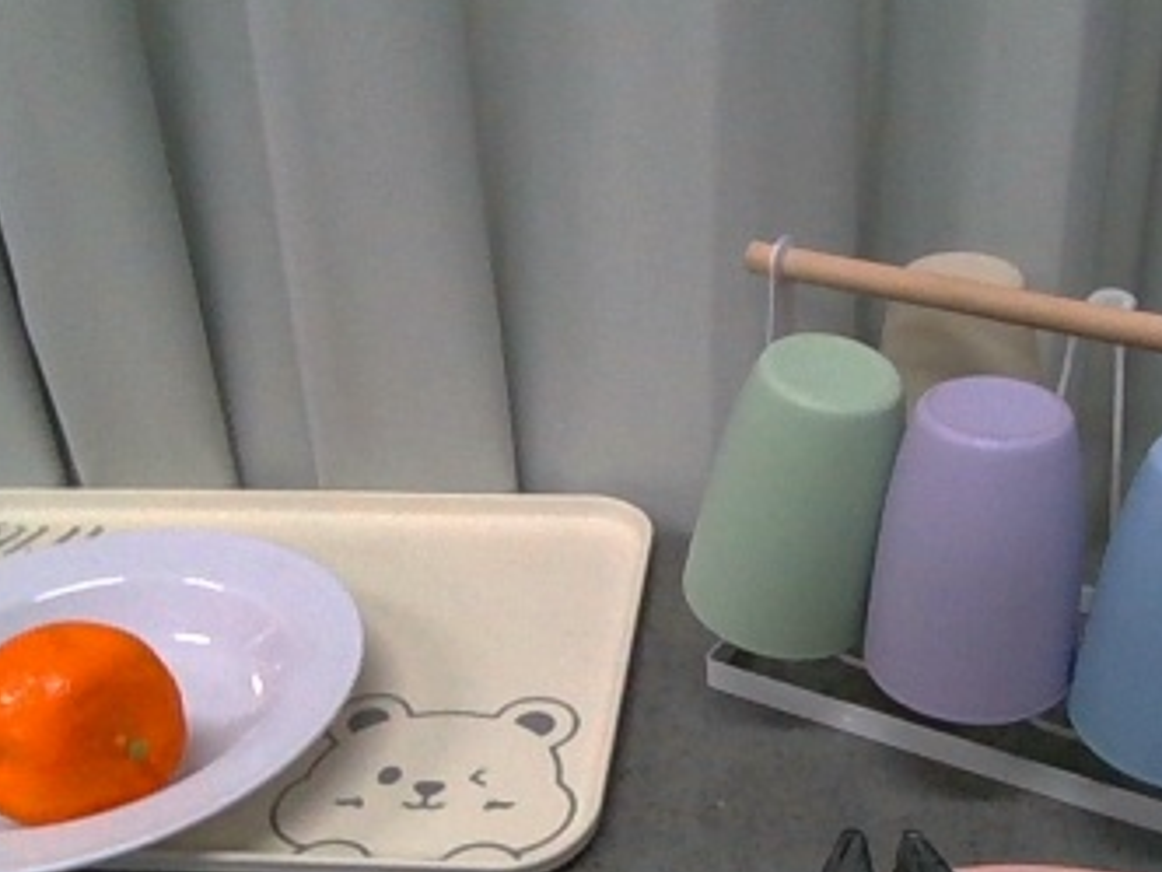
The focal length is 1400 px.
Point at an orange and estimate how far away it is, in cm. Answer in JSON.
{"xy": [71, 719], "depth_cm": 49.5}
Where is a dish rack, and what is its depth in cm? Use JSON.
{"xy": [1034, 754], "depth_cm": 53.8}
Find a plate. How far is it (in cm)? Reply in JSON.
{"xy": [257, 632], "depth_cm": 62.5}
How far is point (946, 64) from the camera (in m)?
0.62
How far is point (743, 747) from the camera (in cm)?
57.2
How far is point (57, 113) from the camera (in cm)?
60.9
